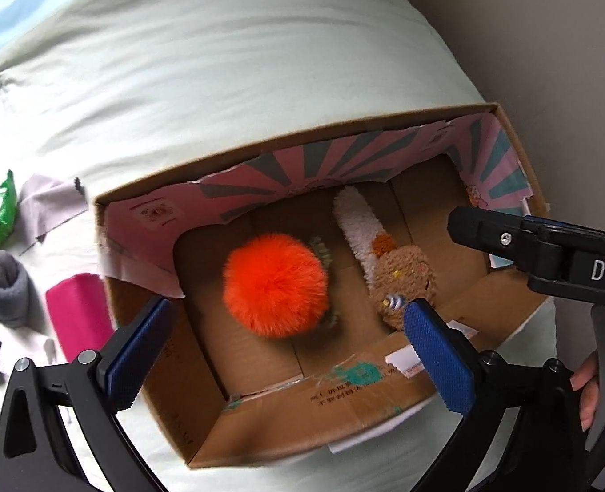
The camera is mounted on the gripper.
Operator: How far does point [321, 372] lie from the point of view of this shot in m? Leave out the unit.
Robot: 0.214
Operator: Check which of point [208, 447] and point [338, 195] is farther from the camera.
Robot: point [338, 195]
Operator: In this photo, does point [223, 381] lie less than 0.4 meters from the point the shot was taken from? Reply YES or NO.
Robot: YES.
